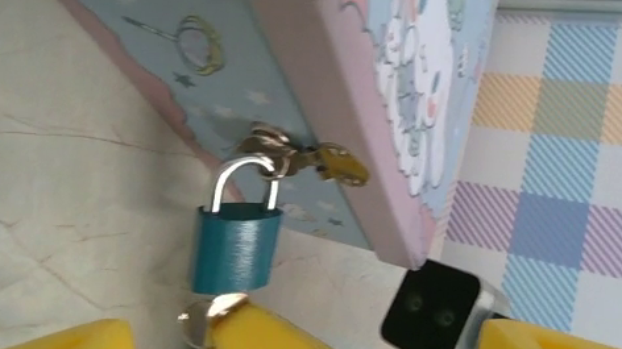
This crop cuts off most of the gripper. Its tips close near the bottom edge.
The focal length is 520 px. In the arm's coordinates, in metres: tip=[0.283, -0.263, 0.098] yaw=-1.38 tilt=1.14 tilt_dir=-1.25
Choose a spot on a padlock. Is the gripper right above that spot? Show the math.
Padlock: pixel (237, 232)
Spot straight below the gripper: (5, 253)
Error right in the picture ≈ 0.040 m
Error up in the picture ≈ -0.004 m
Picture right, in the arm's axes = (cos(yaw), sin(yaw)) = (cos(-1.38), sin(-1.38)) = (0.190, -0.982)
Picture up, in the arm's axes = (-sin(yaw), cos(yaw)) = (0.982, 0.190)
Move = error right × picture right + error up × picture up = 0.040 × (0.190, -0.982) + (-0.004) × (0.982, 0.190) = (0.004, -0.040) m
Target = tip + move = (0.283, -0.263) + (0.004, -0.040) = (0.287, -0.303) m
Distance to move = √(0.004² + (-0.040)²) = 0.040 m
Lined up (within 0.02 m)? 0.040 ≥ 0.02, so no
